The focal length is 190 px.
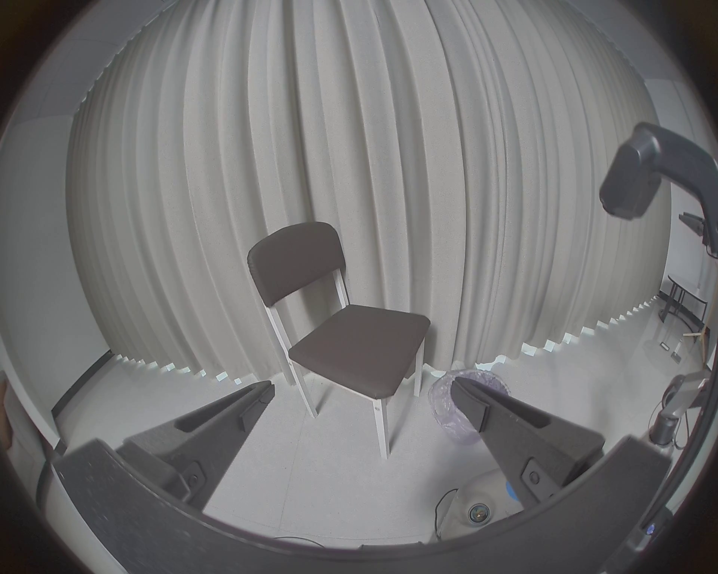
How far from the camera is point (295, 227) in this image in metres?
0.620

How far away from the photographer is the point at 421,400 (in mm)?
797

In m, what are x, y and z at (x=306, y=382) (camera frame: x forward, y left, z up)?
(0.996, 0.282, -0.521)

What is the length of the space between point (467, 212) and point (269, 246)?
2.281 feet

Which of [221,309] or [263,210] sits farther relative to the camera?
[221,309]

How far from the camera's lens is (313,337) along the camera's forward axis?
0.656 meters

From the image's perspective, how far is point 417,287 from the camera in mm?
761

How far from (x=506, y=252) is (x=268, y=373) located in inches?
52.47

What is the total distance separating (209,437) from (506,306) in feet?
3.403

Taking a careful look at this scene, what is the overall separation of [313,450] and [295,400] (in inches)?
11.65

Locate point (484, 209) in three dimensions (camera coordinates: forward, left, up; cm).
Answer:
(61.8, -47.5, 29.8)

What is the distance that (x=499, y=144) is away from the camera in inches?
19.57

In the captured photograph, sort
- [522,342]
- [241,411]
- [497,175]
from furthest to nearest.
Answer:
[522,342] → [497,175] → [241,411]

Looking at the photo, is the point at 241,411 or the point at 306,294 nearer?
the point at 241,411

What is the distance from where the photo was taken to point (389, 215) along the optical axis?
682mm

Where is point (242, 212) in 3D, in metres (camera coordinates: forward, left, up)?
(0.641, 0.437, 0.289)

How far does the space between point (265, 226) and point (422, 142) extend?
68.2cm

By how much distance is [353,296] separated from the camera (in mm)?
858

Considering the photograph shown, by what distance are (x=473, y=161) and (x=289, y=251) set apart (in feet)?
2.336

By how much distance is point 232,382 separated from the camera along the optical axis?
3.297ft

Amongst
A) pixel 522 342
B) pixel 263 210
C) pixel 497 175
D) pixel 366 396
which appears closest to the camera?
pixel 366 396

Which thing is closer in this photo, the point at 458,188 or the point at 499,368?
the point at 458,188

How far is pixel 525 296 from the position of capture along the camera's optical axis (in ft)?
2.450
